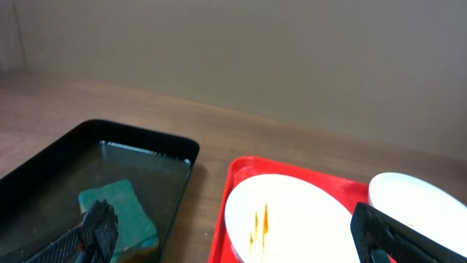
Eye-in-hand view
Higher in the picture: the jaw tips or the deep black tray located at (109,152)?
the deep black tray located at (109,152)
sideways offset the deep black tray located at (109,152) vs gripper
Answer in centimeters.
left 19.6 centimeters
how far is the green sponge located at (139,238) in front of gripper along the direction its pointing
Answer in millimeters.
88 millimeters
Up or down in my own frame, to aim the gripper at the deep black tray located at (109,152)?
down
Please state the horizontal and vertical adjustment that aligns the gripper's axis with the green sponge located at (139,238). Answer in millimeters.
left 91 millimeters, down 121 millimeters
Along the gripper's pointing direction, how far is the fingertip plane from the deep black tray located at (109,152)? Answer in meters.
0.249 meters
